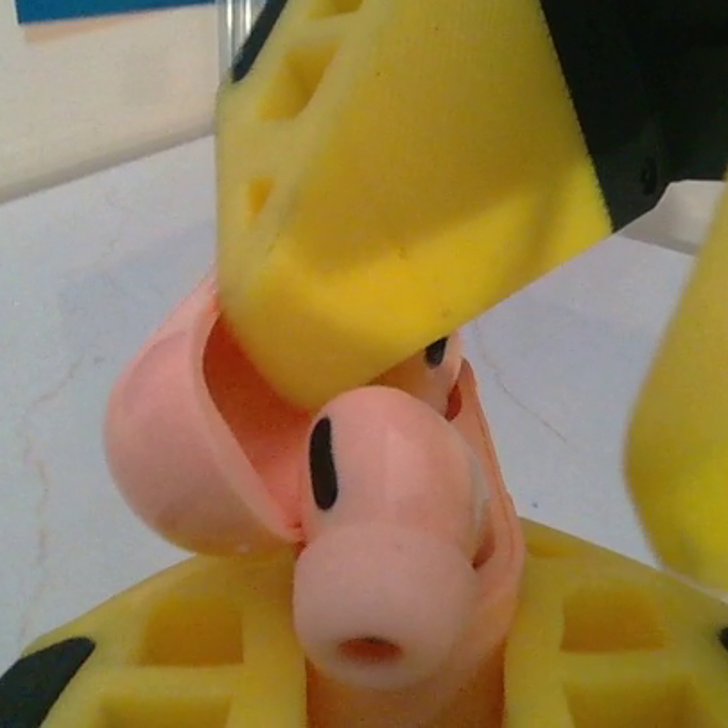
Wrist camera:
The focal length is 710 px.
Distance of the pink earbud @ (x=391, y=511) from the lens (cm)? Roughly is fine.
5 centimetres
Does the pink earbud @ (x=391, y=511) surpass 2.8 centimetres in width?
no
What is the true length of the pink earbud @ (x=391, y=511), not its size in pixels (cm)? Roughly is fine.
2 centimetres
